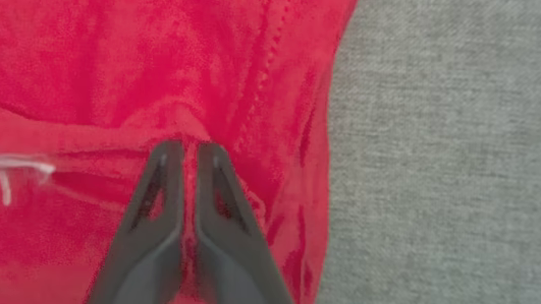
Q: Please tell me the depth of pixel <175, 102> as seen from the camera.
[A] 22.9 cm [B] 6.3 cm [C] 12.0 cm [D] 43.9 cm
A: C
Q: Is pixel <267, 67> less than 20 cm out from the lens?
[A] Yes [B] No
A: A
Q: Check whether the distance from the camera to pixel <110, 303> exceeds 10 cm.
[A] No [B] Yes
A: A
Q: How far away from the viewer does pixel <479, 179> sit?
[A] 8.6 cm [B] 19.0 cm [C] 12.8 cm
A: C
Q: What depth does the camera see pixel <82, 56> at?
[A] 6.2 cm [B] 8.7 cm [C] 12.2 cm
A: C
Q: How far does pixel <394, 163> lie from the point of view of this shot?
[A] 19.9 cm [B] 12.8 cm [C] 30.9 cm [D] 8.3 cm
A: B
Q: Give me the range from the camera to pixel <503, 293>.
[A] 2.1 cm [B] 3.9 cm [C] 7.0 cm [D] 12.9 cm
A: D
